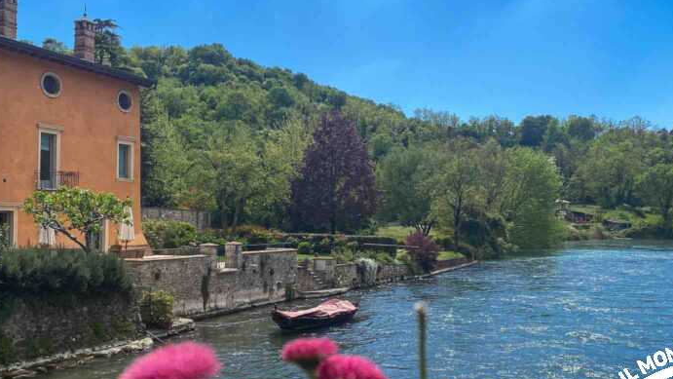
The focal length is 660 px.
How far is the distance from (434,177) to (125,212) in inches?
1664

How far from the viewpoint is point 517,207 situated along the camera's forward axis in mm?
67506

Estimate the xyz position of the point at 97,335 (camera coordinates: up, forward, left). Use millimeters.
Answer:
(-4360, 19493, 7120)

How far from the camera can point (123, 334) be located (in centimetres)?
2023

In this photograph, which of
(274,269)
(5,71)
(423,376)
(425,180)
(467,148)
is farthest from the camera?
(467,148)

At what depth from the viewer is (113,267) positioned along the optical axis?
2019 centimetres

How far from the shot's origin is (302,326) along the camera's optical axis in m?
23.2

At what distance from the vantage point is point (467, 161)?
62055mm

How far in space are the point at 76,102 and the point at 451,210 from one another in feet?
129

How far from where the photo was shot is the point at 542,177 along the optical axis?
69455mm

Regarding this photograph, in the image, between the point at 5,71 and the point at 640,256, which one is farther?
the point at 640,256

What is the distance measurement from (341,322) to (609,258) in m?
31.7

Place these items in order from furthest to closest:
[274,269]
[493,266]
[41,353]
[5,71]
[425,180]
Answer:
[425,180] → [493,266] → [274,269] → [5,71] → [41,353]

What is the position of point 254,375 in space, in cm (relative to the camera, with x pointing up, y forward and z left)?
(-479, 1684, 210)

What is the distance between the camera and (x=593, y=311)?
25069 mm

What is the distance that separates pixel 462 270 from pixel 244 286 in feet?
71.1

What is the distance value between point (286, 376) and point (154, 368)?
15.6 m

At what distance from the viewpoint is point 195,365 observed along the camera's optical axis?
1683 millimetres

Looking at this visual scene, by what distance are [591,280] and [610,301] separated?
796 cm

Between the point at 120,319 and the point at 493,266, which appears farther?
the point at 493,266

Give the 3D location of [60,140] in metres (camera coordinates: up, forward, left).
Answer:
(1.88, 25.36, 10.67)

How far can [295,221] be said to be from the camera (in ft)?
172

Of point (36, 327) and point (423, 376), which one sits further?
point (36, 327)
